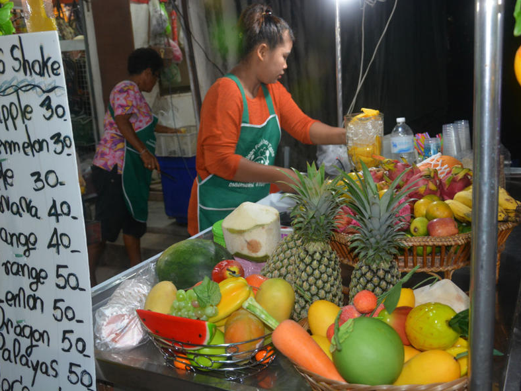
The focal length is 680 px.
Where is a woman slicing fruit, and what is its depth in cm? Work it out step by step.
Location: (249, 124)
Endpoints: (211, 225), (281, 18)
Size in pixels = sqrt((281 - 211)^2 + (225 - 18)^2) = 219 px
Real size: about 78.7 cm
Distance = focal length * real size / size in pixels = 680 * 78.7 / 219 = 244.4 cm
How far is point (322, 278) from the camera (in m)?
1.432
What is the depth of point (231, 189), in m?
2.570
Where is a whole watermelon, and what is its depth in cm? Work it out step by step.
Location: (190, 261)
Endpoints: (157, 273), (225, 249)
Size in pixels = sqrt((225 - 157)^2 + (273 - 249)^2) = 72 px
Real size: about 16.6 cm
Distance = focal length * real size / size in pixels = 680 * 16.6 / 72 = 156.8 cm
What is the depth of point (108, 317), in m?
1.418
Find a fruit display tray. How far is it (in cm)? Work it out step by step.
Location: (429, 252)
Endpoints: (338, 255), (504, 247)
Size in pixels = sqrt((504 - 338)^2 + (255 - 247)^2) = 166 px
Real size: about 37.4 cm
Distance = focal length * real size / size in pixels = 680 * 37.4 / 166 = 153.2 cm
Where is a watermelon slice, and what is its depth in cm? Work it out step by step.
Location: (178, 328)
Endpoints: (138, 316), (211, 337)
Size in pixels = sqrt((211 - 138)^2 + (337 - 316)^2) = 76 px
Real size: about 14.0 cm
Distance = focal length * real size / size in pixels = 680 * 14.0 / 76 = 125.3 cm
